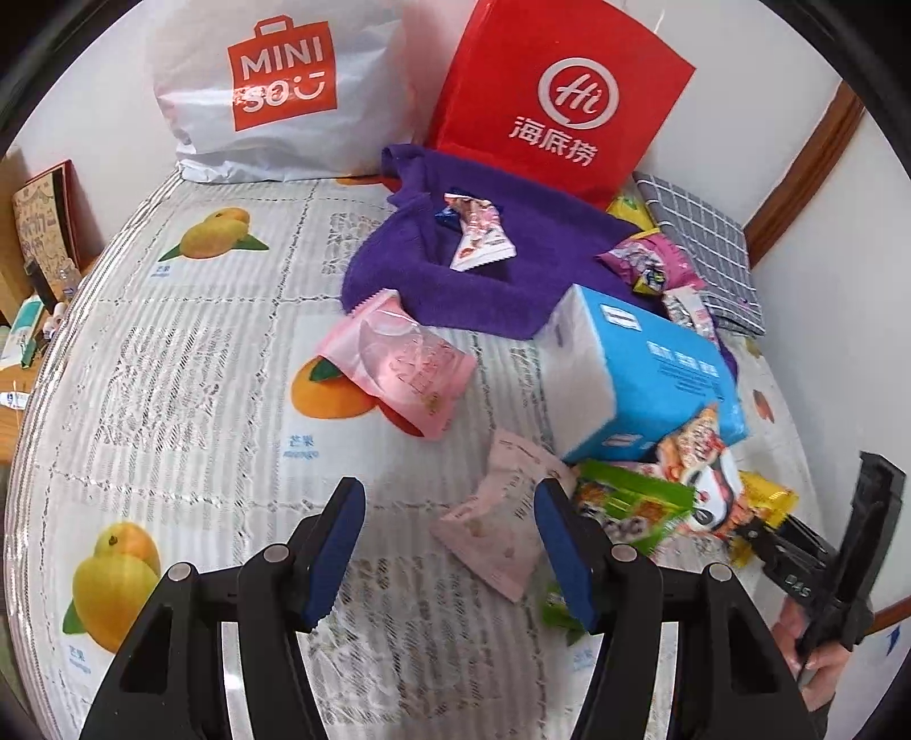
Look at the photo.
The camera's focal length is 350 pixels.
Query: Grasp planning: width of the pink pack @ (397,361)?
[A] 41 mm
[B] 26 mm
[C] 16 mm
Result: A
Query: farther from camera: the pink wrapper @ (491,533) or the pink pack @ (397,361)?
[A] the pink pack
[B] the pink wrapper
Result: A
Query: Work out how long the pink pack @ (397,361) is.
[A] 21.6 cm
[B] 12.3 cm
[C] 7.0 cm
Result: C
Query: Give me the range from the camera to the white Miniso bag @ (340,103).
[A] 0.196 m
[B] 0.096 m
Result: A
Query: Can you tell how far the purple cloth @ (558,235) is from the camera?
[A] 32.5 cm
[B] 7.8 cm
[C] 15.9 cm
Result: A
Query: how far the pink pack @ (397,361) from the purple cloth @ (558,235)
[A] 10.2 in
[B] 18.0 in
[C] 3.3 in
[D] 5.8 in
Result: A
